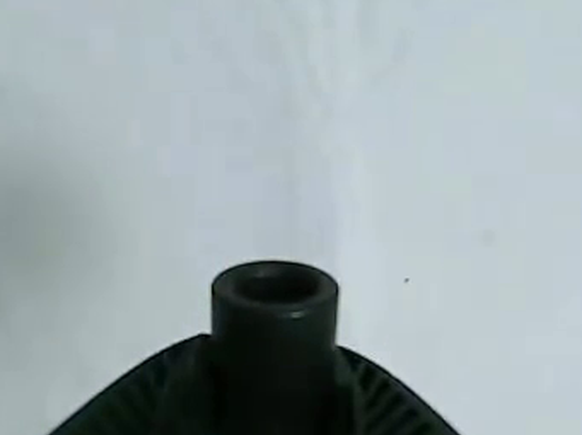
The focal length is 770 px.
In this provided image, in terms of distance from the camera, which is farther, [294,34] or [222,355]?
[294,34]

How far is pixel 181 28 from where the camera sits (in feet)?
0.681

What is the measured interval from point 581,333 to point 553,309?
0.011m

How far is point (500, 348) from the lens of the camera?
0.707 feet

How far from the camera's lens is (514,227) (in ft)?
0.712

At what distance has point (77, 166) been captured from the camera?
20.4 centimetres

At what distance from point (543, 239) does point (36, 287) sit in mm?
140

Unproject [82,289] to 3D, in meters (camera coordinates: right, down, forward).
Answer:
(-0.055, 0.019, 0.203)

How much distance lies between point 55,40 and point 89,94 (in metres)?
0.016

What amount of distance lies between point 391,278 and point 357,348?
0.022 m

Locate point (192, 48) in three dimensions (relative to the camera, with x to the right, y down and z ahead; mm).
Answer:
(-26, -45, 208)

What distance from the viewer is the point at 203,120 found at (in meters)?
0.208

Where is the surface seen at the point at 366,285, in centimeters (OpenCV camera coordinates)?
(2.1, 1.9, 21.1)

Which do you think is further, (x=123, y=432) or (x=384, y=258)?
(x=384, y=258)

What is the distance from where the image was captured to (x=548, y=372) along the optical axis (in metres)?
0.217

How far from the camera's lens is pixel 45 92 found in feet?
0.667

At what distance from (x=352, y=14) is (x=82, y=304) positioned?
10.7cm

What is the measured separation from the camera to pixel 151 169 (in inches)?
8.10

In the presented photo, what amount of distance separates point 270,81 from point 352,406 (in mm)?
113

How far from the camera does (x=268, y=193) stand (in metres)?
0.209
